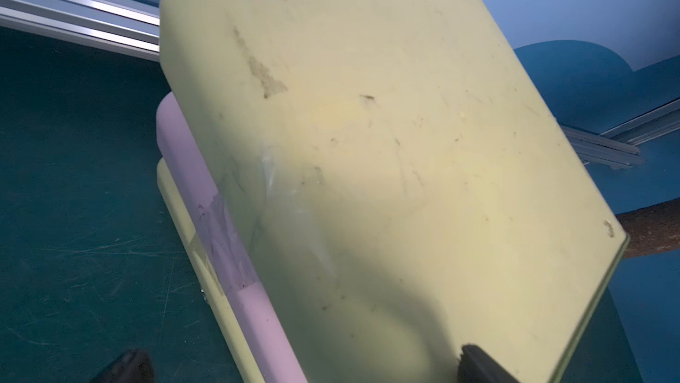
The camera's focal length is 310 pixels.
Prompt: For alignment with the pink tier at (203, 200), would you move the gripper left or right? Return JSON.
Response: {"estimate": "left"}

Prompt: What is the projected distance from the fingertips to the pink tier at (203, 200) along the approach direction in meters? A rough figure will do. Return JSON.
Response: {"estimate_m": 0.08}

